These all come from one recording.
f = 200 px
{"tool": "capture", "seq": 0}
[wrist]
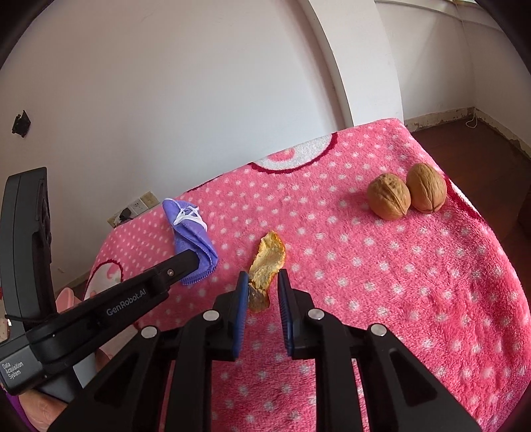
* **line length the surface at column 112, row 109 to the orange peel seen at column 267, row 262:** 37.6 inches
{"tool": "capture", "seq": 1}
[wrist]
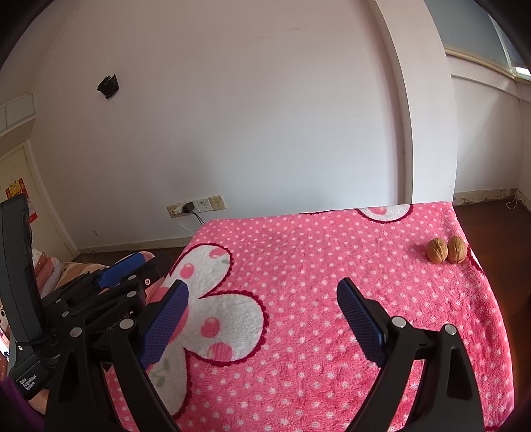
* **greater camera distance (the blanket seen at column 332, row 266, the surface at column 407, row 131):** the surface at column 407, row 131
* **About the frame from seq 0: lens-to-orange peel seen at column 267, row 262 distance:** 5.9 inches
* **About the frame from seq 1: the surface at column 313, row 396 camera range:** 5.4 inches
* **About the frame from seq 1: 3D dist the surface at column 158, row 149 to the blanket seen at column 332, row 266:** 44.9 inches
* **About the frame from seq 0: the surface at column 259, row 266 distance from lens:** 5.9 inches
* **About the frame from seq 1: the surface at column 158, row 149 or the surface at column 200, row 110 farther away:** the surface at column 158, row 149
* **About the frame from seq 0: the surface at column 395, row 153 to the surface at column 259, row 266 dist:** 6.8 inches
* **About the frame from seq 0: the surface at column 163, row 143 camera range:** 30.3 inches
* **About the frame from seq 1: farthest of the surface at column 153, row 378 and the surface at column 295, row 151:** the surface at column 295, row 151
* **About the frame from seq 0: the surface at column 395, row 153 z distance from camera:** 6.6 inches
